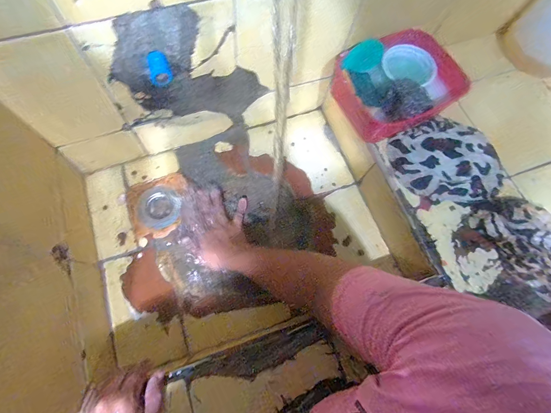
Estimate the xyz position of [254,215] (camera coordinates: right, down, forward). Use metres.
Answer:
(-0.044, 0.018, 0.565)

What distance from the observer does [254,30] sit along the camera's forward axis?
398mm

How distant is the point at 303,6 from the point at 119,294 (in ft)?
1.769

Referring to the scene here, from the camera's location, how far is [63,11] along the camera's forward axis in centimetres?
28.0

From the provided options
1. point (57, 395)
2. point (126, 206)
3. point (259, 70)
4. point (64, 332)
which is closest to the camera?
point (57, 395)

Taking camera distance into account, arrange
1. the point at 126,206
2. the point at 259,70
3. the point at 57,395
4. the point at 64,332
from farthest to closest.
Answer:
1. the point at 126,206
2. the point at 259,70
3. the point at 64,332
4. the point at 57,395

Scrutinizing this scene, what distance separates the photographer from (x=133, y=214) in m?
0.541

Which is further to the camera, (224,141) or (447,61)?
(224,141)

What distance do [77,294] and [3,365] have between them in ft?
0.481

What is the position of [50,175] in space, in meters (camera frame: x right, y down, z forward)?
(-0.349, -0.049, 0.417)

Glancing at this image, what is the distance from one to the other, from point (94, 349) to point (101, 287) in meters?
0.113

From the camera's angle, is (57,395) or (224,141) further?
(224,141)

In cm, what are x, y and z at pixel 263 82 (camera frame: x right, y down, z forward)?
(-2.1, -22.1, 50.0)

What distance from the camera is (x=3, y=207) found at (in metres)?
0.301

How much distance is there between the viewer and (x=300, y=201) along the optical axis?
22.74 inches

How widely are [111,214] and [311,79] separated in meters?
0.463

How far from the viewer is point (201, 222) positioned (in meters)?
0.527

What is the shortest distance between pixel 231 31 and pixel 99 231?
0.417 m

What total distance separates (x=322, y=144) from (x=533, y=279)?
1.307 ft

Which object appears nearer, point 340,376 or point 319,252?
point 340,376

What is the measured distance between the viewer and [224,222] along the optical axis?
54.5 centimetres

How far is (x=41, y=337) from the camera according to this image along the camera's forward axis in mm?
310

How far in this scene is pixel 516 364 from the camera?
0.580 ft
